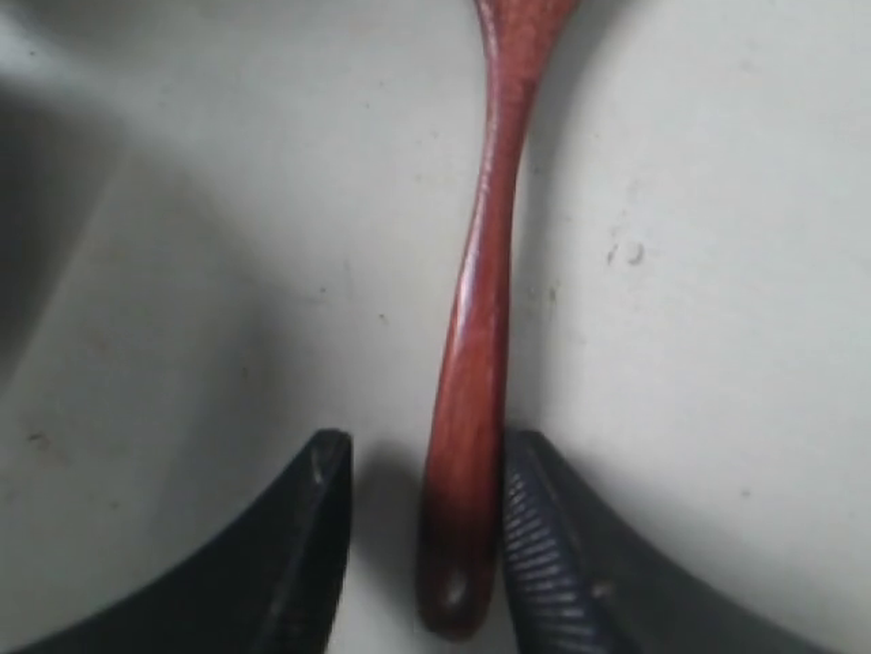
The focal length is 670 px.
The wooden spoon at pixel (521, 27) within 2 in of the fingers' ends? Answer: no
